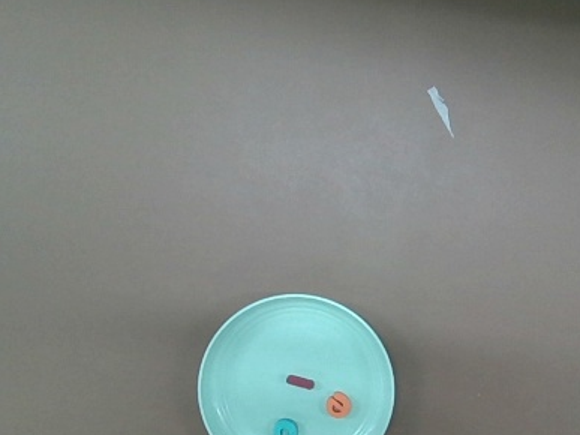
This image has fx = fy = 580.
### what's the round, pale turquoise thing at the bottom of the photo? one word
plate

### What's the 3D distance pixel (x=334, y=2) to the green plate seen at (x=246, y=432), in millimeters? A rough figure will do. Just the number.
447

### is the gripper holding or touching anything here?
no gripper can be seen in the photo, so nothing is seen being held or touched.

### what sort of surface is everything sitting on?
it's a plain, flat, greyish-brown surface.

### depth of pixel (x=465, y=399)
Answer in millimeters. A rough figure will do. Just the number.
576

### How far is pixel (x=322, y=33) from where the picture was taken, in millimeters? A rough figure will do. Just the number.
604

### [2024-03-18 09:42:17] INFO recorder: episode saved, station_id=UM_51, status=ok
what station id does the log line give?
the station id in the log is UM_51.

